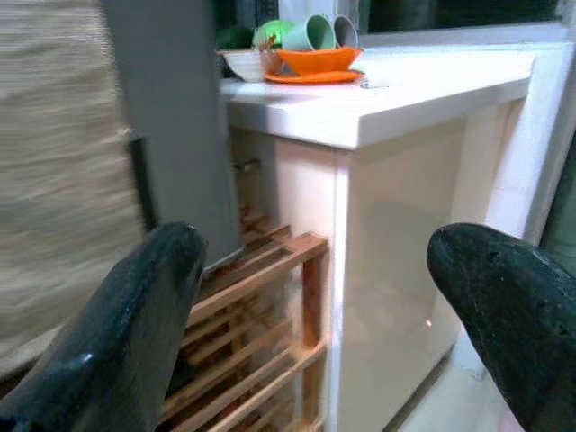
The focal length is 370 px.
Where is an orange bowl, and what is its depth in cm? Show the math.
Position in the image: (322, 60)
Edge pixels: (285, 62), (354, 59)
Apparent size = √((354 - 285)² + (62 - 59)²) = 69 px
Real size ≈ 14.7 cm
Depth = focal length × real size / apparent size = 370 × 14.7 / 69 = 78.8 cm
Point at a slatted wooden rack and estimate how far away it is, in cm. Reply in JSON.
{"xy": [229, 319], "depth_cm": 52.2}
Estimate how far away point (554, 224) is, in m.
0.94
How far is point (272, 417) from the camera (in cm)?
62.5
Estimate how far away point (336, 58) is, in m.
0.75
